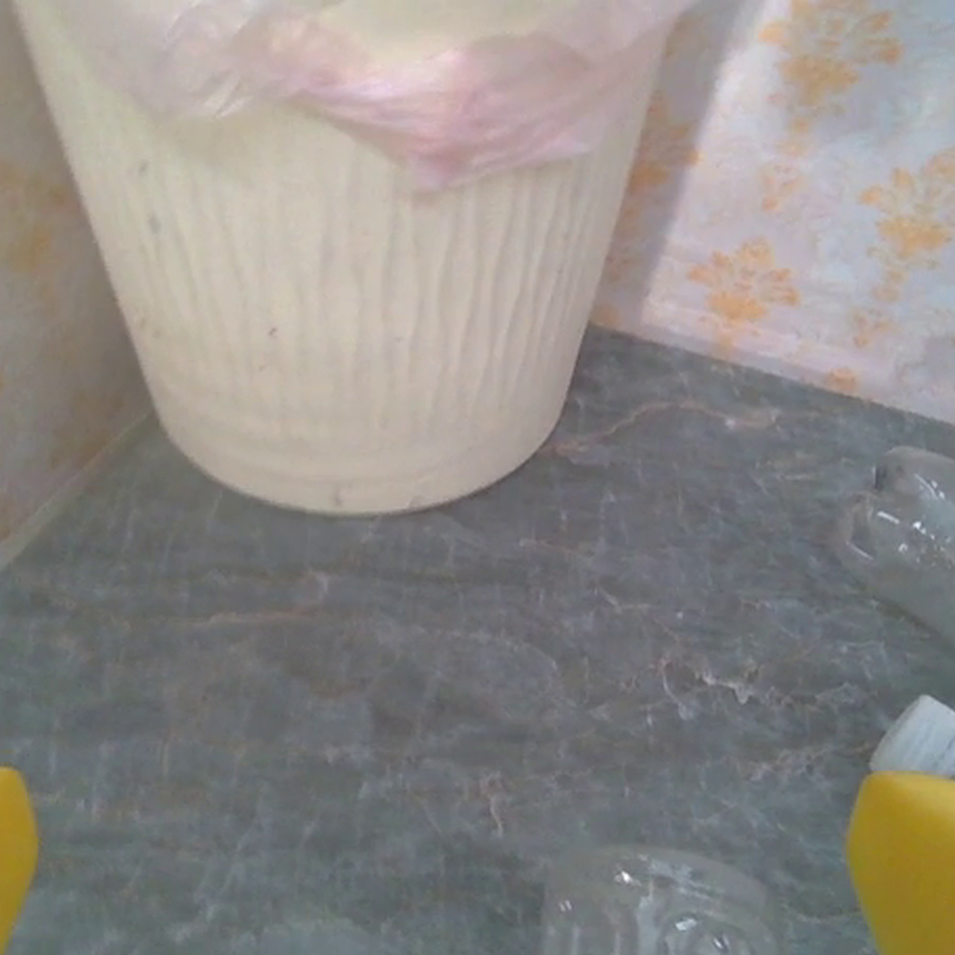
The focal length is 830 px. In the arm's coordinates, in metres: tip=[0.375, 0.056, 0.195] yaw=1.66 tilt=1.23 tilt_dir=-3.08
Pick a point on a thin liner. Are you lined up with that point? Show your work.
Thin liner: at (398, 84)
Spot straight below the gripper: below the image
Offset right in the image ≈ -0.013 m
Offset up in the image ≈ 0.197 m
Image right, in the arm's axes = (cos(yaw), sin(yaw)) = (cos(1.66), sin(1.66)) = (-0.089, 0.996)
Image up, in the arm's axes = (-sin(yaw), cos(yaw)) = (-0.996, -0.089)
Move = offset right * image right + offset up * image up = -0.013 * (-0.089, 0.996) + 0.197 * (-0.996, -0.089) = (-0.195, -0.030) m
Goal = tip + move = (0.375, 0.056) + (-0.195, -0.030) = (0.180, 0.026) m
Distance to move = sqrt((-0.195)^2 + (-0.030)^2) = 0.197 m
Lined up (within 0.02 m)? 0.197 >= 0.02, so no
